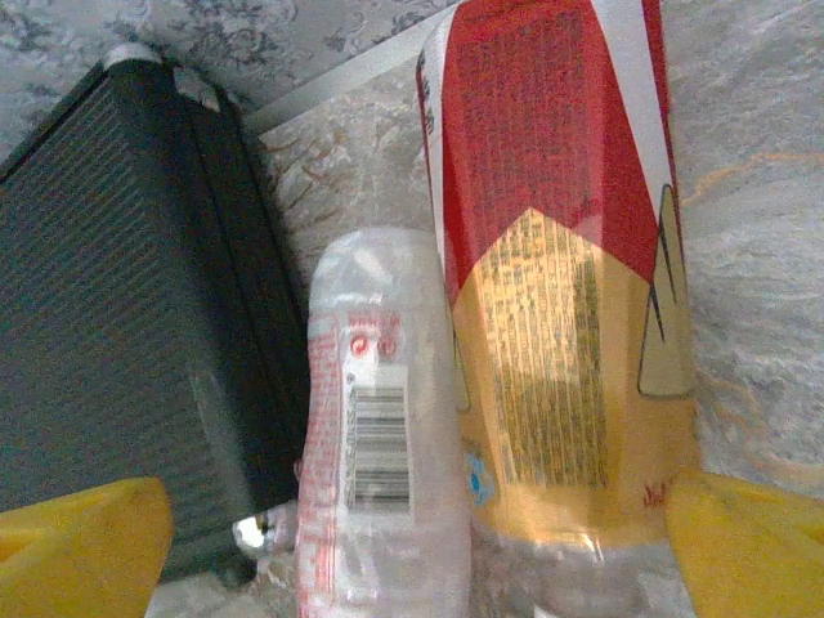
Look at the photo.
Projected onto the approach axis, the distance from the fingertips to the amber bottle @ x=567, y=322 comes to 3.5cm.
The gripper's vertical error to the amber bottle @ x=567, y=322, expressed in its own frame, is 1.9cm up.
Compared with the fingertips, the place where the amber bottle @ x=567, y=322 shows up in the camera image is higher.
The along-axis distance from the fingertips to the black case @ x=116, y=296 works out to 11.2cm.
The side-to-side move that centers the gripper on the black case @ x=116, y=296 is 11.8cm to the left.
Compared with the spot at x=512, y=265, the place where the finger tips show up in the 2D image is lower.
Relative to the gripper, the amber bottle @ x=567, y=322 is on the right.
